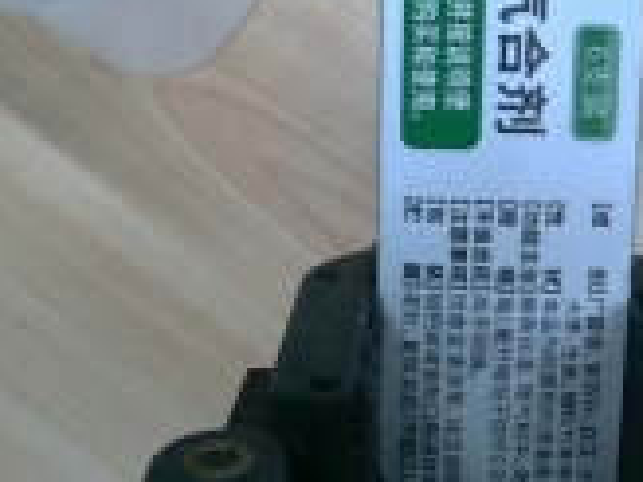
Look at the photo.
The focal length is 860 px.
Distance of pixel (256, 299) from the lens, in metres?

0.254 metres

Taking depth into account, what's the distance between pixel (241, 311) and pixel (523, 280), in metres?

0.170 metres

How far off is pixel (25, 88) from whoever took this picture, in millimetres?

263 millimetres

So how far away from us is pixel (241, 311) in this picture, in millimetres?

255 millimetres

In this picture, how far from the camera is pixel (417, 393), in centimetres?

9.4 centimetres

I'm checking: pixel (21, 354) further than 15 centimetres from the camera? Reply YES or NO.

YES

